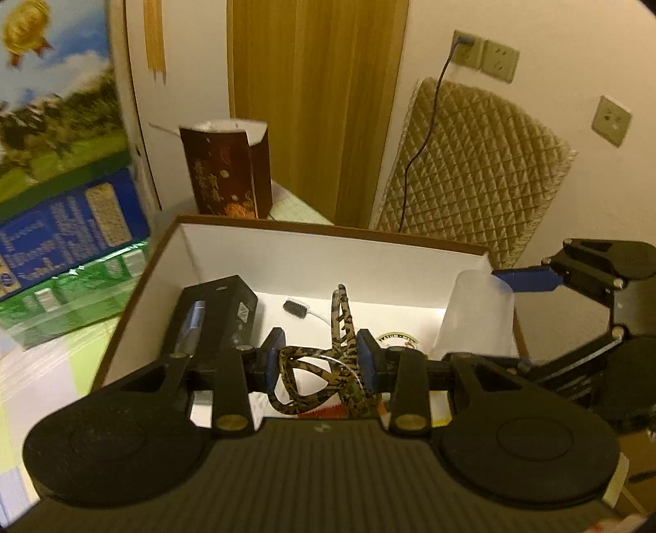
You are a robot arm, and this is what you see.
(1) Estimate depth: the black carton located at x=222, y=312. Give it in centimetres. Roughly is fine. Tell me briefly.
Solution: From the lens, the black carton located at x=222, y=312 is about 28 centimetres away.
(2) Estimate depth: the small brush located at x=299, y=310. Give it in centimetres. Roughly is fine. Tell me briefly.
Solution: From the lens, the small brush located at x=299, y=310 is about 36 centimetres away.
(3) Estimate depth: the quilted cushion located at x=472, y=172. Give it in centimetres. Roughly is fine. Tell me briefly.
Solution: From the lens, the quilted cushion located at x=472, y=172 is about 66 centimetres away.
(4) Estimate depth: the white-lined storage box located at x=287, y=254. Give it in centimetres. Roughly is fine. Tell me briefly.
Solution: From the lens, the white-lined storage box located at x=287, y=254 is about 33 centimetres away.
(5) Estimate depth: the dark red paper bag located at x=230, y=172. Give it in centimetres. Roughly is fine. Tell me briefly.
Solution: From the lens, the dark red paper bag located at x=230, y=172 is about 38 centimetres away.
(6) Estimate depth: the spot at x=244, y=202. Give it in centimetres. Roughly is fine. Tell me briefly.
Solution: From the lens, the spot at x=244, y=202 is about 42 centimetres away.
